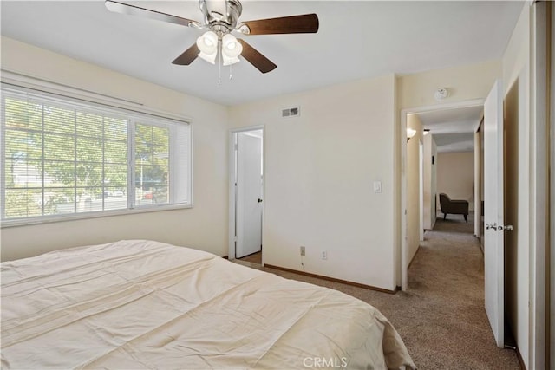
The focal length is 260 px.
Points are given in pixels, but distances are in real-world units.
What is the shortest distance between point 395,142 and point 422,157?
3.17 meters

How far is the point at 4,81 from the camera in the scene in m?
2.08

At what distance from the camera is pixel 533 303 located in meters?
1.42

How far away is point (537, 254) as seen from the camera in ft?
4.58

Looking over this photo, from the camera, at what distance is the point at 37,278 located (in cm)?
150

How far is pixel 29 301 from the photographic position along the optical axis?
1.23 m

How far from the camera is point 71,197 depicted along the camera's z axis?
2.50 metres

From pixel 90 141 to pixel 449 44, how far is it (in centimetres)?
352

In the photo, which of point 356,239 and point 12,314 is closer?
point 12,314

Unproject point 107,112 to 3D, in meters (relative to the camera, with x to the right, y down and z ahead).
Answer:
(-1.82, -0.78, 2.76)

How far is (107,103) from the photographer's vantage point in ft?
8.85

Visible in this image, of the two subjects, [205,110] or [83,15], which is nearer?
[83,15]

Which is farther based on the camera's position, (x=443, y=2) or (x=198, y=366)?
(x=443, y=2)

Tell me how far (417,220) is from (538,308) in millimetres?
3661

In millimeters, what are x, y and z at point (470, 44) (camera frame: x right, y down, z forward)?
(1657, -1207, 2199)

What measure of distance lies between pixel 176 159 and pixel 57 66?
150 centimetres

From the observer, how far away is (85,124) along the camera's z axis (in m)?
2.60

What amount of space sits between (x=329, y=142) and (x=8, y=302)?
299 cm

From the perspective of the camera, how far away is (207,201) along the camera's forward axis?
381cm

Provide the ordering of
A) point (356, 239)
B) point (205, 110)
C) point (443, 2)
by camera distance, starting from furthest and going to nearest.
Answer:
point (205, 110), point (356, 239), point (443, 2)

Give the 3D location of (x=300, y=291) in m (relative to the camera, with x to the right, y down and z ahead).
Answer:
(0.12, 0.56, 1.34)

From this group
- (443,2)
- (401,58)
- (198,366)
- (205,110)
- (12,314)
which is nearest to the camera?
(198,366)

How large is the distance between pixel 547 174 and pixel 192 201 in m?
3.44
